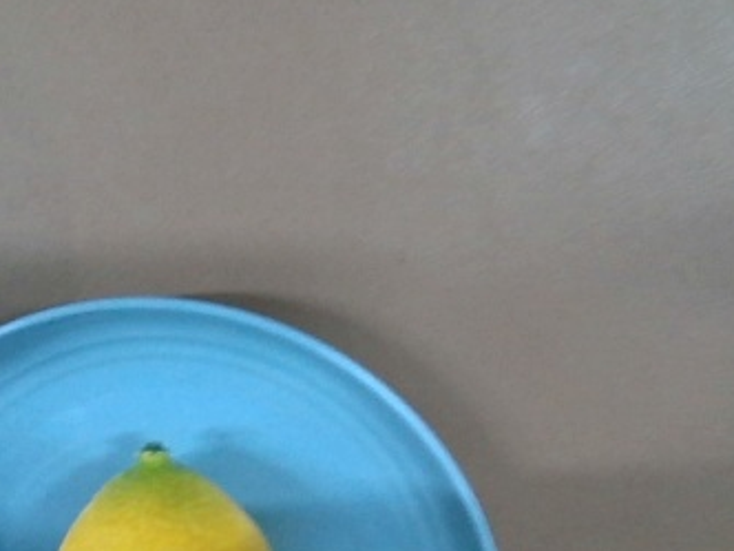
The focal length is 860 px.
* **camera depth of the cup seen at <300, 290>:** No cup in view.
* **viewer distance to point <277, 63>:** 243 mm.
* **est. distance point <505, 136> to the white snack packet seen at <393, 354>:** No white snack packet visible.
* **the blue plate seen at <361, 512> distance from lens:** 242 mm.
